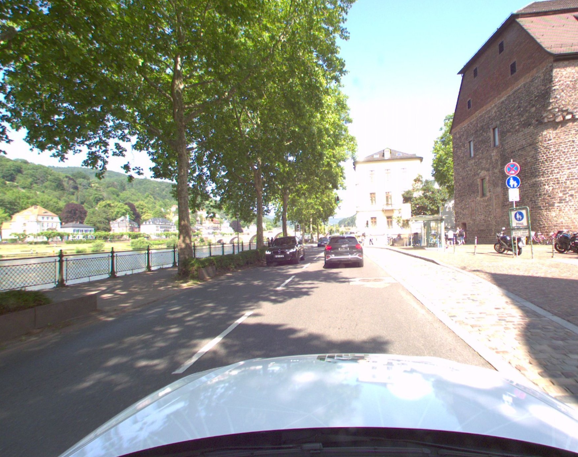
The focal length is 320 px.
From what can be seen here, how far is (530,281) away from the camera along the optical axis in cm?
746

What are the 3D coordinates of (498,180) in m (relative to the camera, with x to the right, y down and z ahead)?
(20.67, -4.69, 28.89)

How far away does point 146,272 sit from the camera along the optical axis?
56.8 feet

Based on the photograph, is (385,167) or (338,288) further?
(385,167)

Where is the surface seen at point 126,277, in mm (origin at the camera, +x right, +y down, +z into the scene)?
(-6994, 2130, 15437)

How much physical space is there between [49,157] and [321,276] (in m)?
14.8

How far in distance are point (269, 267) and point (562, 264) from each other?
13301 millimetres

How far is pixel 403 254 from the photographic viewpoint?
2043 centimetres

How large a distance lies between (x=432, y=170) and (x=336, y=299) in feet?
203

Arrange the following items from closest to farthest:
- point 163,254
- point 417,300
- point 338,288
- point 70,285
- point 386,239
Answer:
1. point 417,300
2. point 338,288
3. point 70,285
4. point 163,254
5. point 386,239

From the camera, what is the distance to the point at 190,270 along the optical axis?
13457 millimetres

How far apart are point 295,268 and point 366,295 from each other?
8.29 m

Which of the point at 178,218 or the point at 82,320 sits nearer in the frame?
the point at 82,320

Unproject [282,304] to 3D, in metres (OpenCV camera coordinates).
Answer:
(-0.11, 1.70, 7.31)

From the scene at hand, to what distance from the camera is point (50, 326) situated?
7059 millimetres

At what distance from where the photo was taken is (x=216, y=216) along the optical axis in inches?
1140

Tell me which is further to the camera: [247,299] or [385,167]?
[385,167]

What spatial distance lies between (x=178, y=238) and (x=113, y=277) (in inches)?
125

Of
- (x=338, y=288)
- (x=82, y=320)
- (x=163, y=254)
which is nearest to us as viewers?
(x=82, y=320)

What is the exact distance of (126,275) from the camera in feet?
52.3

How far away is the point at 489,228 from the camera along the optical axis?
30.6 m

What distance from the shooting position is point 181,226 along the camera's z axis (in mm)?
14453

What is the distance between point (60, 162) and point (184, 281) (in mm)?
10154
